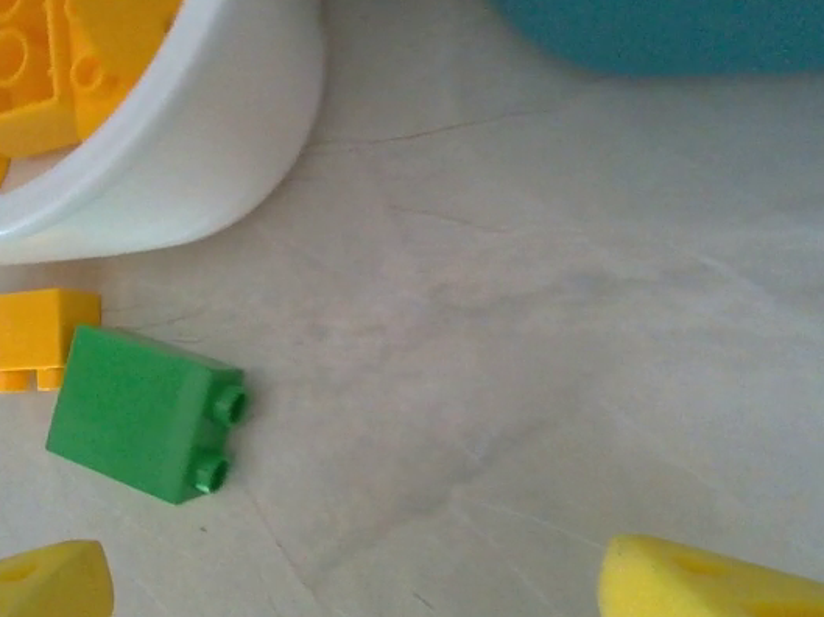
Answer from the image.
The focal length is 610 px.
Which way, left or right, is the correct direction to pan the camera to centre the loose yellow brick seen at (28, 338)?

left

If only the left half of the picture were kept, would the loose yellow brick seen at (28, 338) be cropped out?

no

